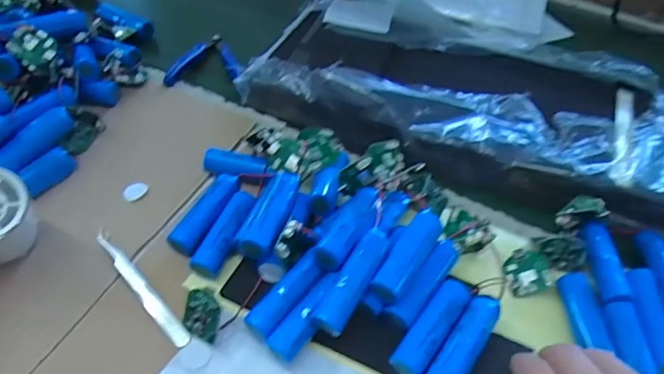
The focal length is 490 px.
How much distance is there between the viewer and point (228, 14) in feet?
3.338

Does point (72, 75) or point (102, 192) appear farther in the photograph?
point (72, 75)

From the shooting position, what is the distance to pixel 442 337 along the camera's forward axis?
316 millimetres

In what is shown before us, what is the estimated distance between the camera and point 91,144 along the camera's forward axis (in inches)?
17.93

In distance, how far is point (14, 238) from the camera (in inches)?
14.82

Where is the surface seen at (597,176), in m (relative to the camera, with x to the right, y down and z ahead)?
(0.221, -0.009, 0.408)

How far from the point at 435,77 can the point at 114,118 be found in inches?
12.72

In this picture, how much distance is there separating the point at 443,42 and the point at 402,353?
355mm

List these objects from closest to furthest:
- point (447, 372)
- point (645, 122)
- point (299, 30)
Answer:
point (447, 372) → point (645, 122) → point (299, 30)

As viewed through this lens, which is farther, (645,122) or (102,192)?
(645,122)

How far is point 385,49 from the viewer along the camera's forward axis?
1.702ft

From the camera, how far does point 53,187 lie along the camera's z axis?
1.351ft

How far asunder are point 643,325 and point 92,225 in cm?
41.0

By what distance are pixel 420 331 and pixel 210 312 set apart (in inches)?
5.45

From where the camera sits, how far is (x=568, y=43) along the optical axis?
2.005ft

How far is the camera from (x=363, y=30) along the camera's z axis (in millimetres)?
529

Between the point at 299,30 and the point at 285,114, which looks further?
the point at 299,30

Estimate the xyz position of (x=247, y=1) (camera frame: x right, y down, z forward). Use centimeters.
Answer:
(-17.5, -38.3, 101.5)

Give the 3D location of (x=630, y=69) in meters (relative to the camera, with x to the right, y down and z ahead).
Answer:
(0.302, -0.119, 0.495)

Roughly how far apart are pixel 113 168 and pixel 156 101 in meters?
0.097

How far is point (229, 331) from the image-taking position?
0.337 m

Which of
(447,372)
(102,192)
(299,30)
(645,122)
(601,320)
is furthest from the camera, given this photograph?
(299,30)

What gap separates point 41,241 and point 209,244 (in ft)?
0.444
